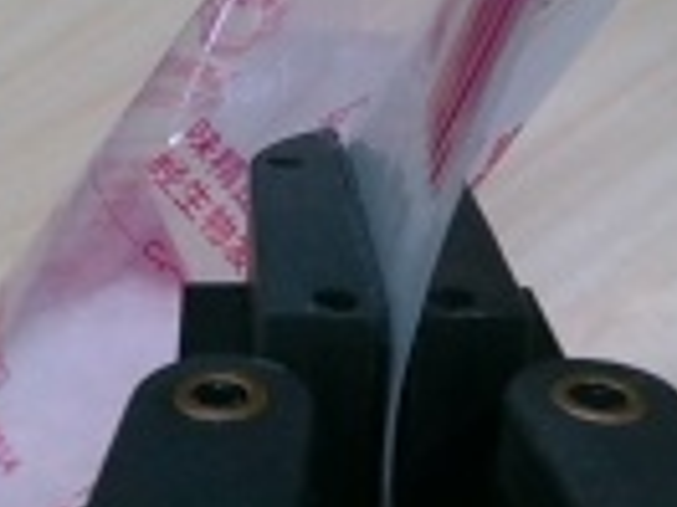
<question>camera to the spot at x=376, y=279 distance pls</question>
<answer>Roughly 9.0 centimeters</answer>
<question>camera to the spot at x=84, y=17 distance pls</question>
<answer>Roughly 31.7 centimeters</answer>
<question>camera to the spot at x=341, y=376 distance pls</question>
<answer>Roughly 8.4 centimeters</answer>
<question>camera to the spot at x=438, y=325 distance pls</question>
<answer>Roughly 8.4 centimeters</answer>
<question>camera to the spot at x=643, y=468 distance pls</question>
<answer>Roughly 6.9 centimeters</answer>
